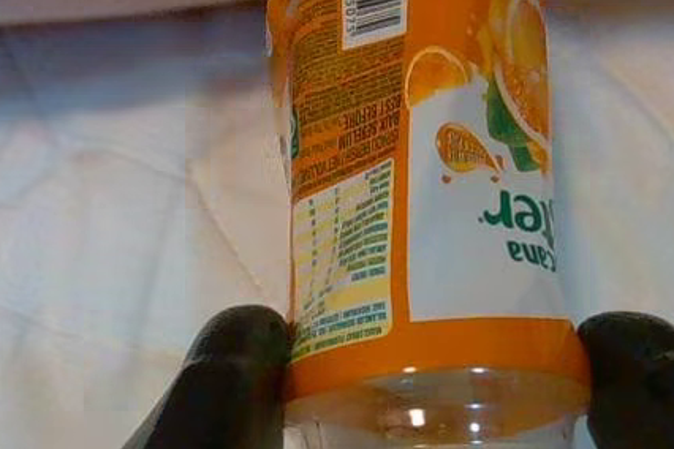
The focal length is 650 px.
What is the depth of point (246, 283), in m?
0.15
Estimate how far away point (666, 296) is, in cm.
13.6
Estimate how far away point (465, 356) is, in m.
0.08
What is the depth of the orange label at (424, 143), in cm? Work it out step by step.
Physical span ≈ 4.5 cm
Endpoints: (284, 153), (549, 136)
Apparent span = √((549 − 284)² + (153 − 136)²) = 266 px
Distance = focal length × physical span / apparent span = 650 × 4.5 / 266 = 11.0 cm
